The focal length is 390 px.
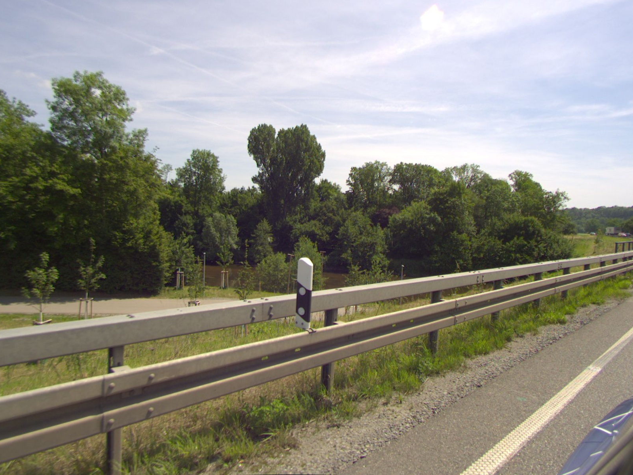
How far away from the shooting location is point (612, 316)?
25.2 ft

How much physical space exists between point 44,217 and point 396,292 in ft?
118

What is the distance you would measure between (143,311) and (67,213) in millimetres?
11740

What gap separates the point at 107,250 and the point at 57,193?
23.4 feet

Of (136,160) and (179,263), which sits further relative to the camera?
(179,263)

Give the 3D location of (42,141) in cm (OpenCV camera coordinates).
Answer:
(-2355, -786, 3212)

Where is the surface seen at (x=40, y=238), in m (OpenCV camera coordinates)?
(-23.63, 0.05, 32.20)

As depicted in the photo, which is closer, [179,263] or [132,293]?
[132,293]

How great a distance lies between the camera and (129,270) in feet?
112

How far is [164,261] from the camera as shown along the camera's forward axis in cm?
3598

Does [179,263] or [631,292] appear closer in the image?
[631,292]

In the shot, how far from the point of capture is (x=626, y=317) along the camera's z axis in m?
7.64

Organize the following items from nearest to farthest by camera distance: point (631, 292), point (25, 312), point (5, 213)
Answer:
point (631, 292) → point (25, 312) → point (5, 213)

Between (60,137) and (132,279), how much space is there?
46.8ft

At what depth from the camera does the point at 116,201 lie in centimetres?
3239

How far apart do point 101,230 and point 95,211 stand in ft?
5.88

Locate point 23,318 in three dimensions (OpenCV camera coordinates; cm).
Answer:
(-2039, 543, 2609)

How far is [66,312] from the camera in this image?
28.2m

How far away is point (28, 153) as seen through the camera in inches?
1248

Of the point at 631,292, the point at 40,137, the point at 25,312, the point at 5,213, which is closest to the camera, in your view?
the point at 631,292

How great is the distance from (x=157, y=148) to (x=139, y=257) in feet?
33.8

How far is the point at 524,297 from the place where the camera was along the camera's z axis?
254 inches

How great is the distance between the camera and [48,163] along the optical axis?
1289 inches
